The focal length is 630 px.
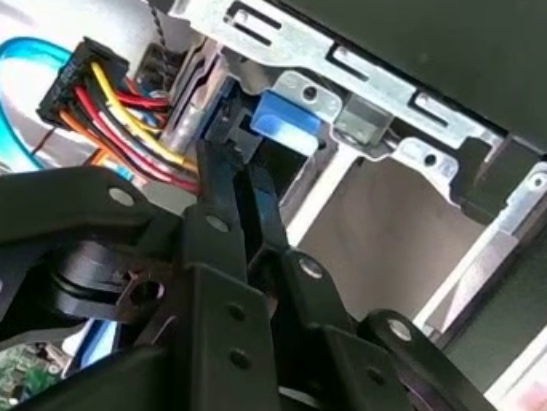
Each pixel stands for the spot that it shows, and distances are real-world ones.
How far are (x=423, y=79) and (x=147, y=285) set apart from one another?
75 mm

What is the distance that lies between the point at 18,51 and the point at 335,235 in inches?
6.92

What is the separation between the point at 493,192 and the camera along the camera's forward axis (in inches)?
6.37

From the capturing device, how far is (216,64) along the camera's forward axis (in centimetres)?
16.9

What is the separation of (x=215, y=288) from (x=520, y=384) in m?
0.365

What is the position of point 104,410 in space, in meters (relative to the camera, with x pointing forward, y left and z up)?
(0.073, 0.020, -0.024)

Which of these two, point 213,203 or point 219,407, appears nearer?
point 219,407

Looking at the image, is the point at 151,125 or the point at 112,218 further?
the point at 151,125

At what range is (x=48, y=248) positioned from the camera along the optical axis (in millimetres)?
94

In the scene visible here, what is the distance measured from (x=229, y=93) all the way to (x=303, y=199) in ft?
0.113

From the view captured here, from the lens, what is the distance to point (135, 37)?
0.970ft

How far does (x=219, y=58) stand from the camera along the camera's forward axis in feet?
0.554

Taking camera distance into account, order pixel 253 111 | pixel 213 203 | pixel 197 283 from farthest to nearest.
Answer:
pixel 253 111 → pixel 213 203 → pixel 197 283

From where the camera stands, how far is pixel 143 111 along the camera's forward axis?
170 mm

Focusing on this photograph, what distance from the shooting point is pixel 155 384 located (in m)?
0.081

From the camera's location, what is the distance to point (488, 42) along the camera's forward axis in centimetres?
14.2

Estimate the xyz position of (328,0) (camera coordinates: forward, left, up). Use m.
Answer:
(0.134, -0.011, 0.042)

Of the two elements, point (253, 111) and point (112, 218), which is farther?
point (253, 111)

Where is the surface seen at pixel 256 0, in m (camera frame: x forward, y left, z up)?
(0.135, 0.004, 0.043)

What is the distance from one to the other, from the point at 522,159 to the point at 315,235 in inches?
6.88

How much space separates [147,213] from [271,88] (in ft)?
0.188

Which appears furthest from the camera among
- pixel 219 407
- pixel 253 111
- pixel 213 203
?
pixel 253 111

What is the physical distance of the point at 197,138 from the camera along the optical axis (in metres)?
0.167
